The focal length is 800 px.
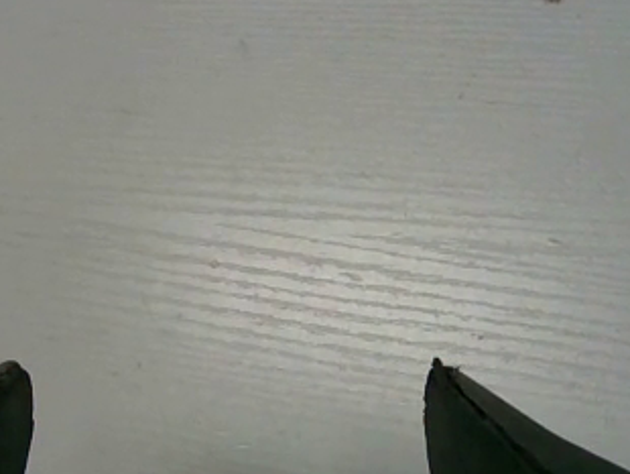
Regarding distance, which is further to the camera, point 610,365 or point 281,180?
point 281,180

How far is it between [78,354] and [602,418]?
166mm

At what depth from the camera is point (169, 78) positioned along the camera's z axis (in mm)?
276

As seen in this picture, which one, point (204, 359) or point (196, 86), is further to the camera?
point (196, 86)

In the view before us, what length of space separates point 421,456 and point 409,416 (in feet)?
0.042

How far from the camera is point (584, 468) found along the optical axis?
0.315ft

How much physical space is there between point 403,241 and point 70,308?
4.43 inches

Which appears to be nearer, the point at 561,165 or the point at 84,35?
the point at 561,165

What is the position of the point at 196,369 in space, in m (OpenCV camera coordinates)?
(-0.039, 0.043, 0.254)

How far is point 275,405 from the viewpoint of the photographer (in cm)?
24.9

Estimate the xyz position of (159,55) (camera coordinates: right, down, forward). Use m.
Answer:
(-0.054, -0.062, 0.278)

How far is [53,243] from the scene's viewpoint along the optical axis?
10.51 inches

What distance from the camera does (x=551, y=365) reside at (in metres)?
0.245

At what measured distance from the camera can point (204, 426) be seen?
0.250 metres

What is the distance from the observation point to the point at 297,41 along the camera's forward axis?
275 millimetres

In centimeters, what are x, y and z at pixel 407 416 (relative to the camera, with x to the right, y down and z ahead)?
(2.8, 5.5, 24.5)

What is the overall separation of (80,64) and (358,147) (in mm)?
103

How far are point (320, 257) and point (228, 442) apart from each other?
0.216 ft

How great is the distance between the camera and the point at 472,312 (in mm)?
251

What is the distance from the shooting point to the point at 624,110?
26.0cm

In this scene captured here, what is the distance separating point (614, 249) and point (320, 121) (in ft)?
0.332
